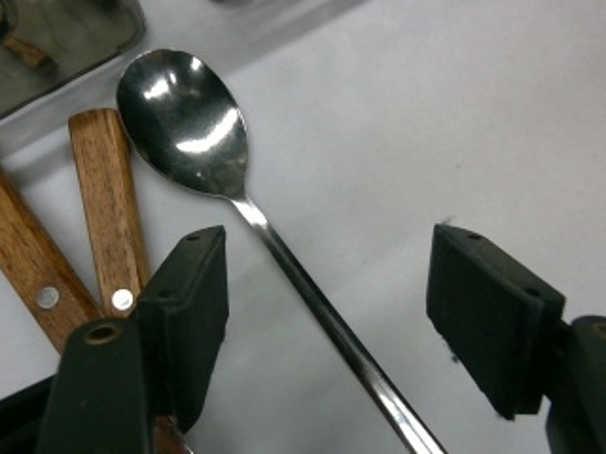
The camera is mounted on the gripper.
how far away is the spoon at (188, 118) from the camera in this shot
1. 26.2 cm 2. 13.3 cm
2. 13.3 cm
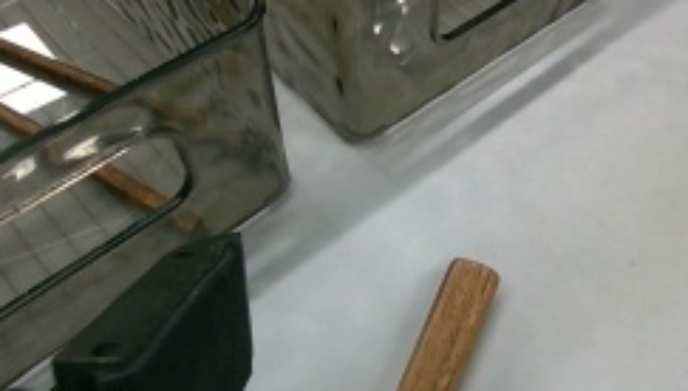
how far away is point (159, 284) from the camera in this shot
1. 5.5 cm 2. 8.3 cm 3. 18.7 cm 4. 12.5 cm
2. 8.3 cm
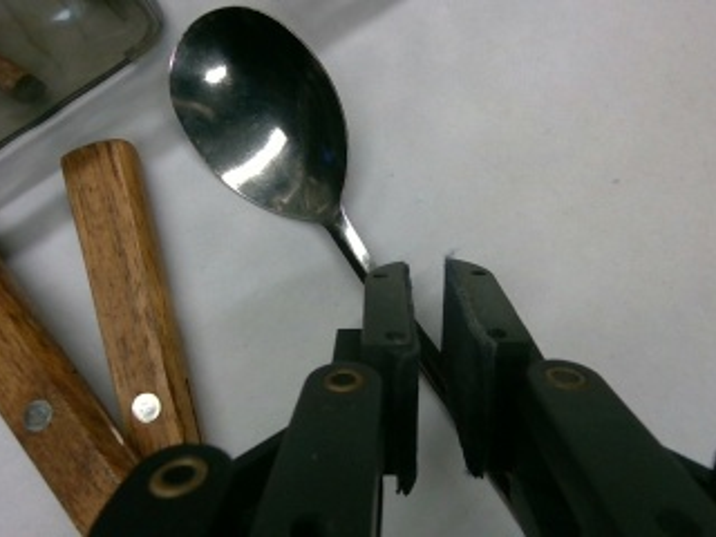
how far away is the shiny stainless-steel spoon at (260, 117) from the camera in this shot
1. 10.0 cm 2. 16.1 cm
1. 10.0 cm
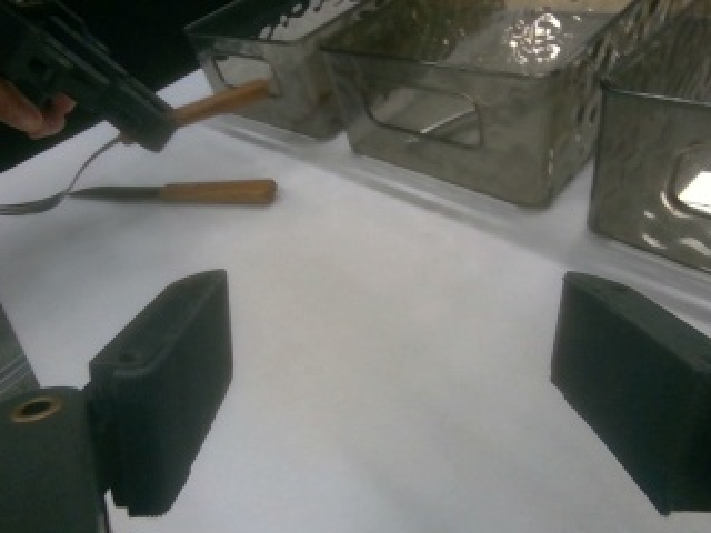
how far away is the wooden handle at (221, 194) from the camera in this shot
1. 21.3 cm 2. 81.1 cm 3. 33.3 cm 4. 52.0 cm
3. 33.3 cm
